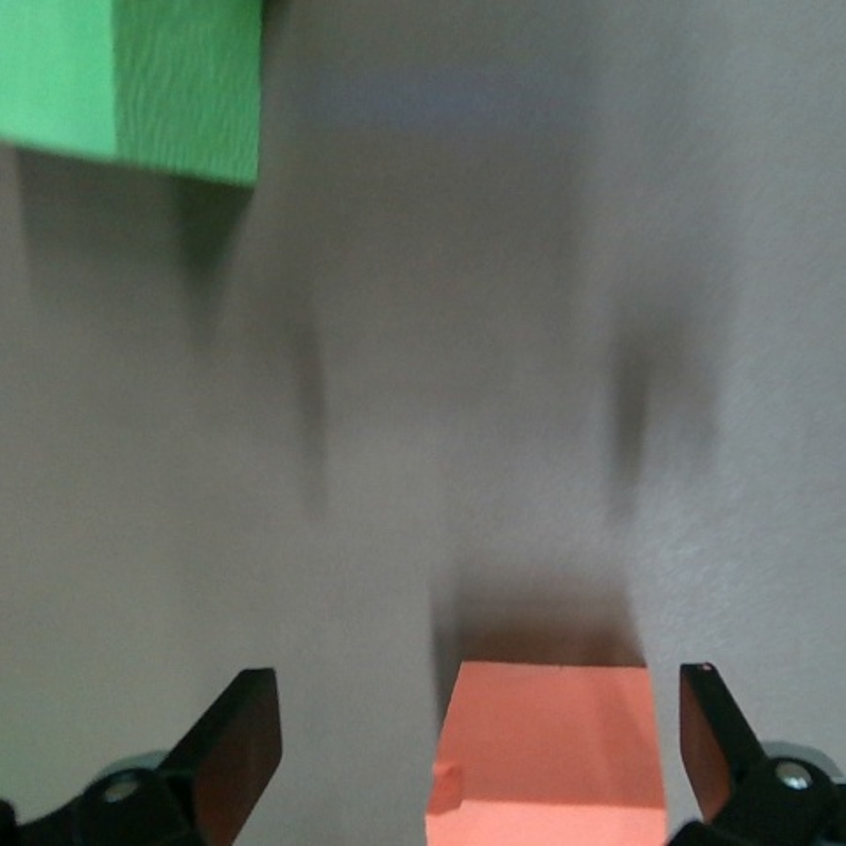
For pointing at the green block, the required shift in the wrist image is up.
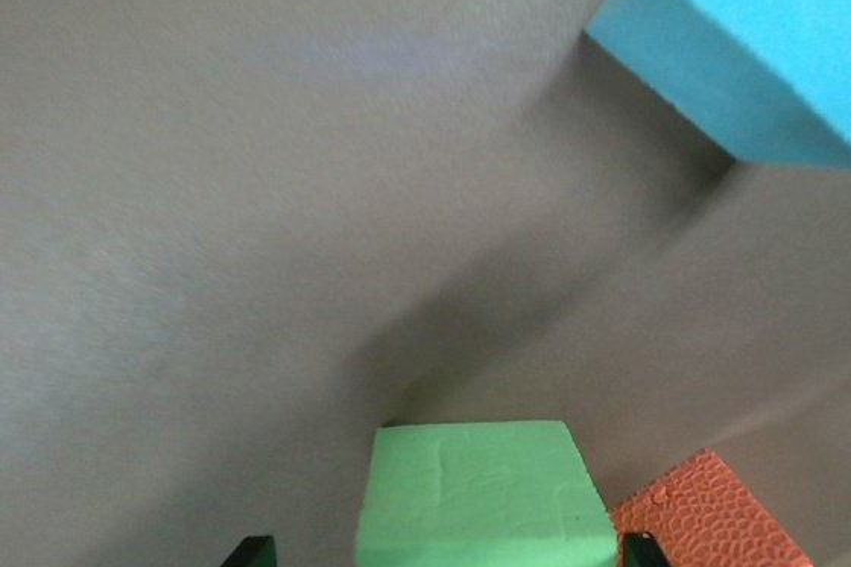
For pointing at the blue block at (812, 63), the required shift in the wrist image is up.
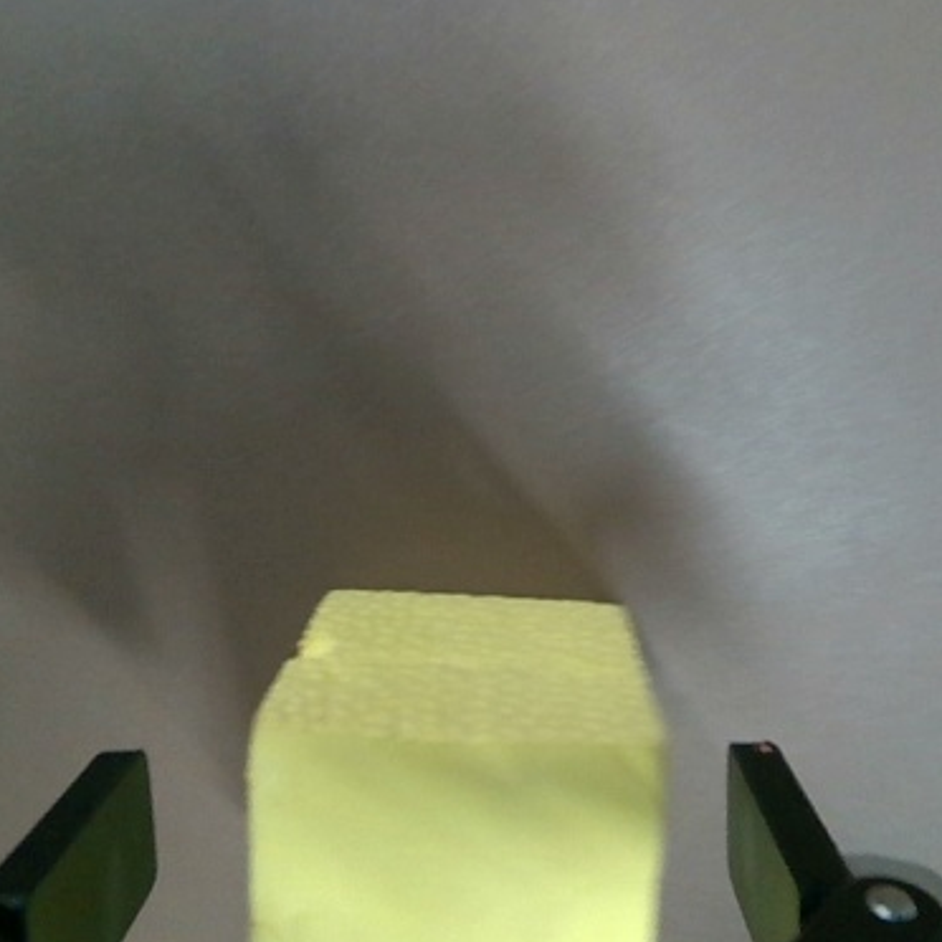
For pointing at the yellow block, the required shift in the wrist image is up.
